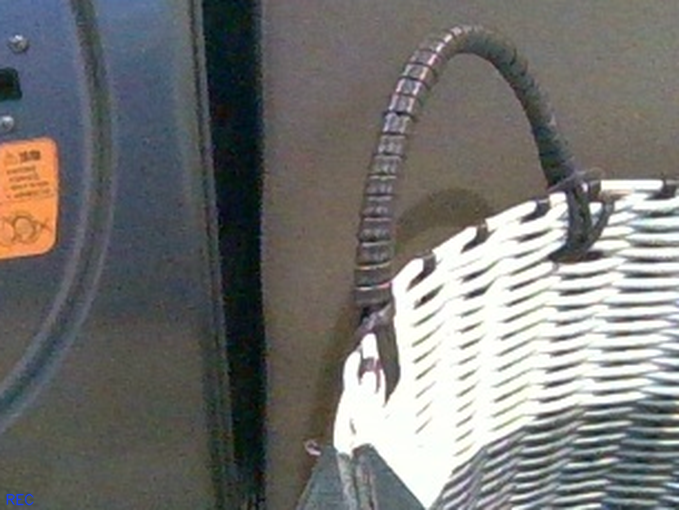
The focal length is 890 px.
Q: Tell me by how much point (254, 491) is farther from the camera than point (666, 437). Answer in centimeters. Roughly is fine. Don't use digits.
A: ten centimetres
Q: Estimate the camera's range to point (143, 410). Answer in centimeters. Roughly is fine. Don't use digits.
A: forty-seven centimetres
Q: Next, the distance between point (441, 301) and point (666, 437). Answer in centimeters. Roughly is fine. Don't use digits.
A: twenty centimetres
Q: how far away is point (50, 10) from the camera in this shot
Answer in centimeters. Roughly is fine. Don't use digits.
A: thirty-six centimetres
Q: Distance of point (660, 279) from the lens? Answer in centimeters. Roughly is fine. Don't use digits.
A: forty-one centimetres
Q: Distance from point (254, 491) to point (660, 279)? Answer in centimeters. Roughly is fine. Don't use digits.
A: twenty-nine centimetres
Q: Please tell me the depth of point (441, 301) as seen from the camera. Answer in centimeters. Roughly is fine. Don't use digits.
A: thirty-three centimetres
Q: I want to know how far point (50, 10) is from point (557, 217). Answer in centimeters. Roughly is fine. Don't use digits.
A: twenty-three centimetres
